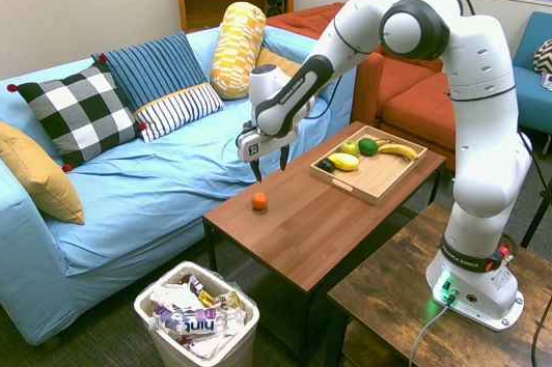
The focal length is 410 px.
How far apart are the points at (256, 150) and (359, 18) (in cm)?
48.9
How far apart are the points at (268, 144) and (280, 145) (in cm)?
4.8
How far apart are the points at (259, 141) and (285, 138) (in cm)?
9.1
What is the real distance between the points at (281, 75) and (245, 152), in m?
0.237
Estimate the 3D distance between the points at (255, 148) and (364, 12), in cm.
49.6
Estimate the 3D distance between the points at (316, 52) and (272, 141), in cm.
36.5
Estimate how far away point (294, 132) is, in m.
1.218
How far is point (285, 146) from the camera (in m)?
1.236
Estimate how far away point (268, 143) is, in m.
1.176
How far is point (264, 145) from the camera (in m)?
1.170
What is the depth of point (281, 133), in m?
0.989
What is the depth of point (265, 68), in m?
1.058
